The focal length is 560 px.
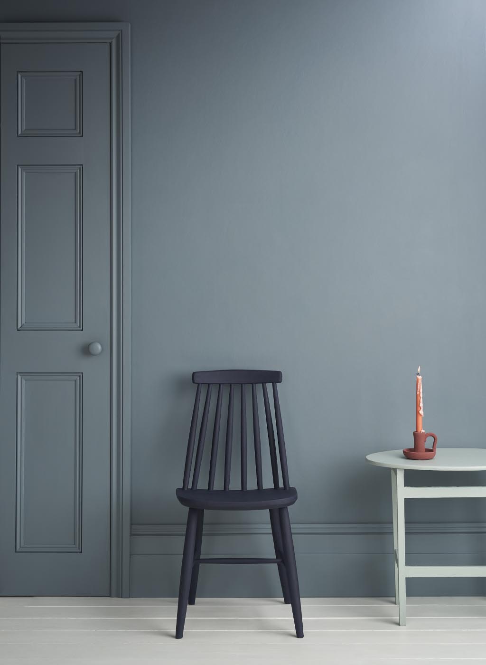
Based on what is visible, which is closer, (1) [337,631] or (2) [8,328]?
(1) [337,631]

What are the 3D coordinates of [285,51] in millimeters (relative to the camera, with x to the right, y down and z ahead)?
(180, -1176, 2342)

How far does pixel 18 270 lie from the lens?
7.64ft

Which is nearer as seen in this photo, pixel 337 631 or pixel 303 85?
pixel 337 631

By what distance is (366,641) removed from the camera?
6.16ft

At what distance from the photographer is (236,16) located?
235 cm

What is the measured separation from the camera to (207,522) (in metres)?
2.29

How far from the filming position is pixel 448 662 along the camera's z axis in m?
1.73

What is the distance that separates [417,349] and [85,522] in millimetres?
1544

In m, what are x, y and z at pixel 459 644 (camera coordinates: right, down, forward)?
(0.72, 1.03, 1.86)

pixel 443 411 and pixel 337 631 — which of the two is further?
pixel 443 411

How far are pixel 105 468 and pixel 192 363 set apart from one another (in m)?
0.56

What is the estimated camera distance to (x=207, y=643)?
187cm

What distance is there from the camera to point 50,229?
2.35 meters

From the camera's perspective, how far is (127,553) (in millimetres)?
2271

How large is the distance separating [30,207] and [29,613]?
1.60 m

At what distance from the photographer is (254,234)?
2.34 meters

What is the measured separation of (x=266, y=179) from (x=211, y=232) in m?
0.32

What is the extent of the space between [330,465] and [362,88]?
158 cm

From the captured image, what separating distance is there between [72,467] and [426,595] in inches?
60.4

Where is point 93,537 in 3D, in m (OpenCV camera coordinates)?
(-0.61, 0.84, 2.29)
